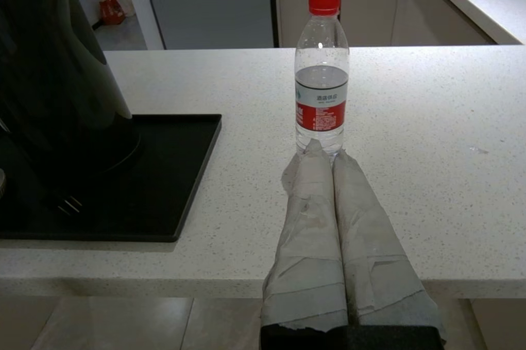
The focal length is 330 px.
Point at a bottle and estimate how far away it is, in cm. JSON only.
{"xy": [322, 48], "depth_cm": 34.6}
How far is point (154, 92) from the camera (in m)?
0.60
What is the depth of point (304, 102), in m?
0.39
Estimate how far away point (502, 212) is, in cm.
38.1
